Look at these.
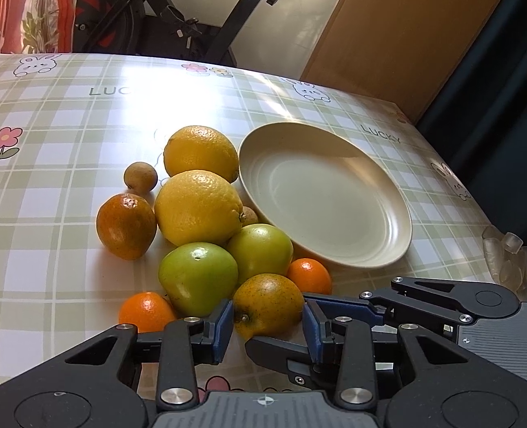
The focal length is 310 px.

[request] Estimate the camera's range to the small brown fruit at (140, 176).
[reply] 225 mm
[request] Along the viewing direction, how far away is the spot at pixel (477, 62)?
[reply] 502 mm
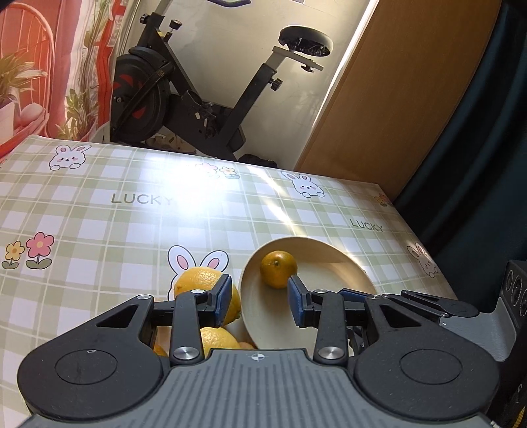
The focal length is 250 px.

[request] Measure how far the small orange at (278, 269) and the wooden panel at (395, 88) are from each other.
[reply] 533 mm
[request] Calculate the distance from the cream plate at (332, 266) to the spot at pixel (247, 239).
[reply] 125 mm
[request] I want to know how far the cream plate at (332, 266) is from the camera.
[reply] 333 mm
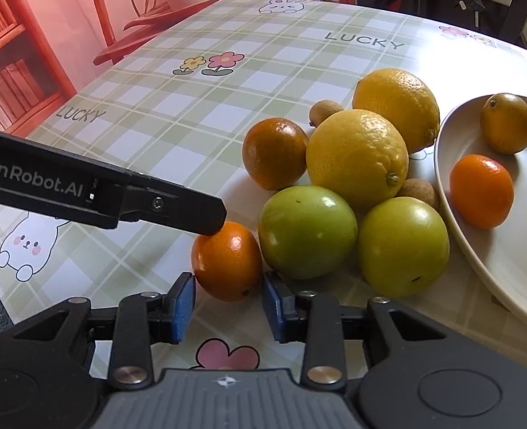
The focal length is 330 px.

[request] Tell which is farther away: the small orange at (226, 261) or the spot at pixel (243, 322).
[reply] the spot at pixel (243, 322)
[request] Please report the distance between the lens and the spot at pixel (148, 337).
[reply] 72 mm
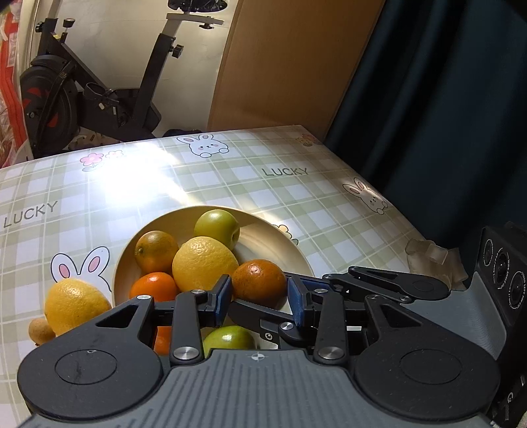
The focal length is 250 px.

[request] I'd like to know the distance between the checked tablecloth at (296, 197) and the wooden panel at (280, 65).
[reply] 338 mm
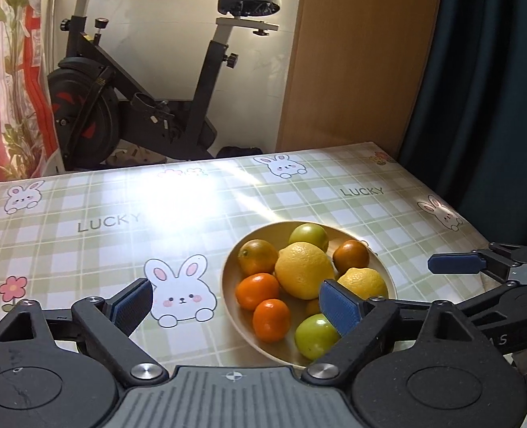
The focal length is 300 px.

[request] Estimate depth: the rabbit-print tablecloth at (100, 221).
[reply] 356 mm
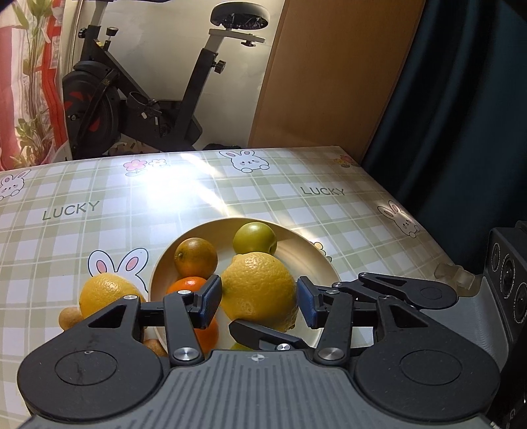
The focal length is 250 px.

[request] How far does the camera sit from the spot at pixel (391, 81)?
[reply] 457 mm
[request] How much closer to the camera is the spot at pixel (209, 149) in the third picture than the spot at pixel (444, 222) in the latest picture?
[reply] 155 mm
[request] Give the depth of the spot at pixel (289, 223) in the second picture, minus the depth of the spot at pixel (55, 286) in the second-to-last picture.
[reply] 115 mm
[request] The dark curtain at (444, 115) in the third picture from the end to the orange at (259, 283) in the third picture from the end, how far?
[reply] 472 mm
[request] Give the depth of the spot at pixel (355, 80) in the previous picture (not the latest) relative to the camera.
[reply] 602 mm
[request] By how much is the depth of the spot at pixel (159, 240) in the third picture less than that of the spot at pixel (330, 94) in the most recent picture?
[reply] 309 mm
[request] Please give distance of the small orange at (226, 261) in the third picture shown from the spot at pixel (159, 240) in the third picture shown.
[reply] 82 mm
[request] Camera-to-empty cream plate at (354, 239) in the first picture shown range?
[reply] 282 mm
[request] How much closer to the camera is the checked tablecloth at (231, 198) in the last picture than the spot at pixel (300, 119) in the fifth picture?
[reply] 330 mm
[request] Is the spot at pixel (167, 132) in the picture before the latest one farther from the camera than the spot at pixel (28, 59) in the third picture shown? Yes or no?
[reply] yes
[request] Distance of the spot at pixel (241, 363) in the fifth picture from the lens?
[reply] 249 mm
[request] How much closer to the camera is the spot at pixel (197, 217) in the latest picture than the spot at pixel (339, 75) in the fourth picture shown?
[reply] 182 mm
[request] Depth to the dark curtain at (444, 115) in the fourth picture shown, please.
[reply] 338 mm
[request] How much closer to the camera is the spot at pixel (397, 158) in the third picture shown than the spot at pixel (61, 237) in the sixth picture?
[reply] 85 mm
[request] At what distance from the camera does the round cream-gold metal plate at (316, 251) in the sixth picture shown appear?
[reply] 275 mm
